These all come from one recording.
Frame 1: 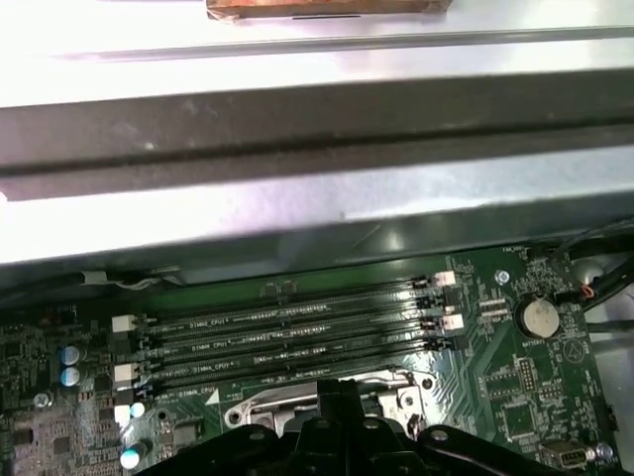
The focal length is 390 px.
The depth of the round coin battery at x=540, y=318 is 20 cm.
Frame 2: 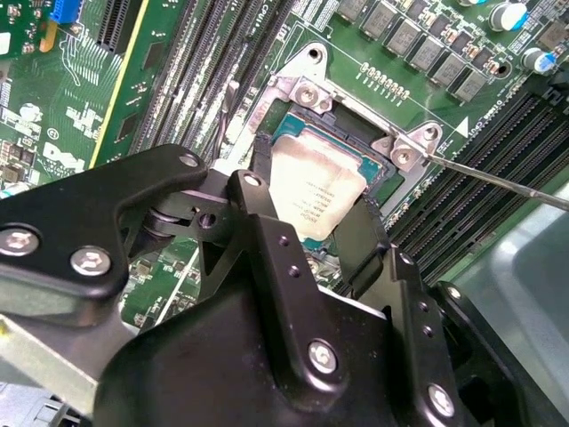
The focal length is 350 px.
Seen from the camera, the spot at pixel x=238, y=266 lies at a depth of 9 cm.
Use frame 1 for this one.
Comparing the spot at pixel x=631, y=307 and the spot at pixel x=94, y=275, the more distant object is the spot at pixel x=631, y=307.
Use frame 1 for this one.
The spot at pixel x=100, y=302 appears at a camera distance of 18 cm.
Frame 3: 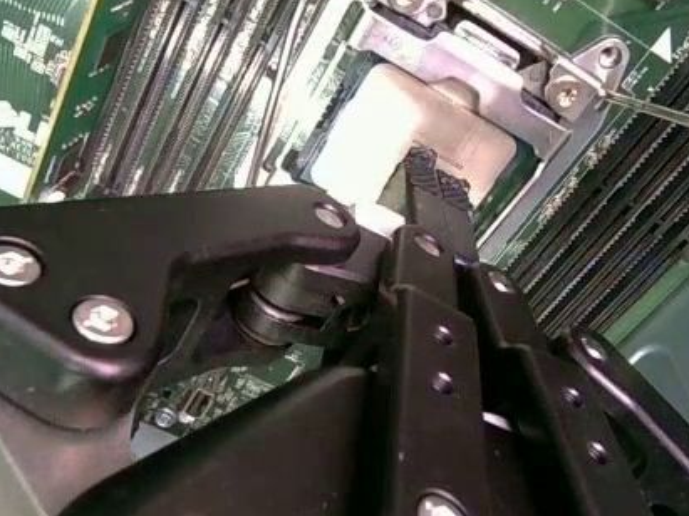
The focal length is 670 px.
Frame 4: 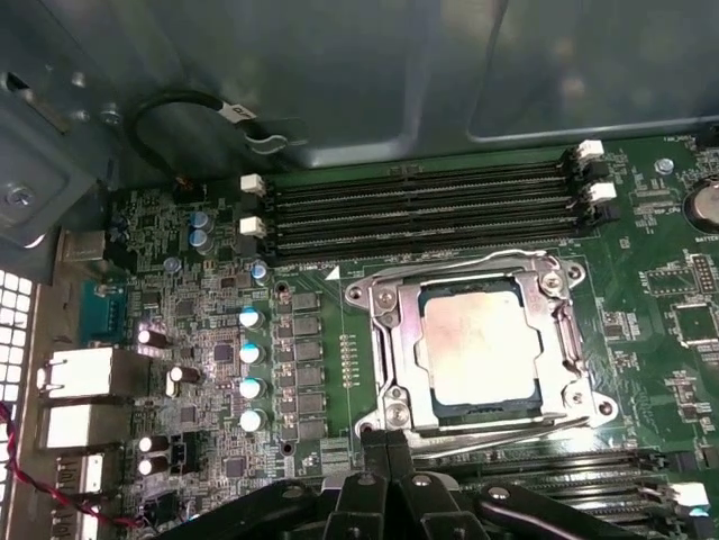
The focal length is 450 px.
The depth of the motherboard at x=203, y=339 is 19 cm.
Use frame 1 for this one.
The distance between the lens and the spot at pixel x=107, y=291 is 17 cm.
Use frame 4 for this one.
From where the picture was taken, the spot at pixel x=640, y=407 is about 17 cm away.
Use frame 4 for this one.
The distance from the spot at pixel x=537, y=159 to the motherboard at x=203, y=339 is 17 cm.
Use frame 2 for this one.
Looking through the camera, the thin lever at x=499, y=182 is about 11 cm away.
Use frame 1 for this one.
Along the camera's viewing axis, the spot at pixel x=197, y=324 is 18 cm out.
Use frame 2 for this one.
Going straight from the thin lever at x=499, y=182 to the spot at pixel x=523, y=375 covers 6 cm.
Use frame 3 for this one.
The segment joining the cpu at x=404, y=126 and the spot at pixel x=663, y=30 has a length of 7 cm.
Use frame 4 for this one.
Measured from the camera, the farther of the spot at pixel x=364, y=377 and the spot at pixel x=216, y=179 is the spot at pixel x=216, y=179.
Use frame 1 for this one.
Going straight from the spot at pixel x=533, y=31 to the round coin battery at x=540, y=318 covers 20 cm.
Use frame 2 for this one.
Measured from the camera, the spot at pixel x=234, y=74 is 14 cm away.
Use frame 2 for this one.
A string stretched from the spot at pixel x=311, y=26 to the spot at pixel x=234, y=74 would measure 3 cm.
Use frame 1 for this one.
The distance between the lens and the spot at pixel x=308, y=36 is 25 cm.
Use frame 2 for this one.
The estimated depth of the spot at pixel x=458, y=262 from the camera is 17 cm.
